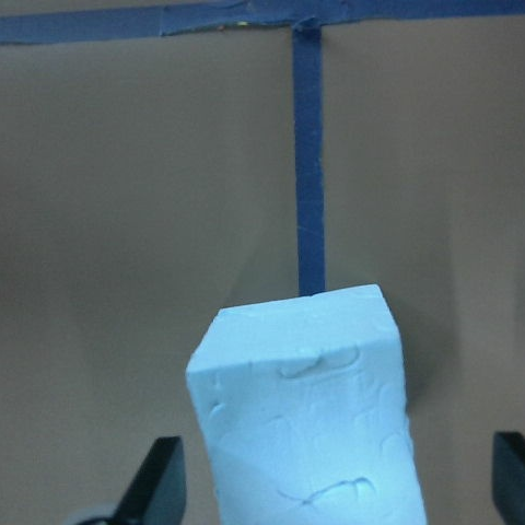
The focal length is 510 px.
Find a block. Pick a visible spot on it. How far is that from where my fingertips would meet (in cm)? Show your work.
Where the fingertips would meet: at (334, 445), depth ≈ 16.0 cm
Block: at (296, 380), depth ≈ 13.7 cm
Ahead = object depth - fingertip depth = 13.7 - 16.0 = -2.3 cm
Right of the fingertips ≈ -1.2 cm
Down from the fingertips ≈ -2.6 cm
Straight-line distance = sqrt(ahead^2 + right^2 + down^2) = sqrt((-2.3)^2 + (-1.2)^2 + (-2.6)^2) = 3.7 cm
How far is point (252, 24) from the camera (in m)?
0.172
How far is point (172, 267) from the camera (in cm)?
19.2
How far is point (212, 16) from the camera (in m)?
0.172
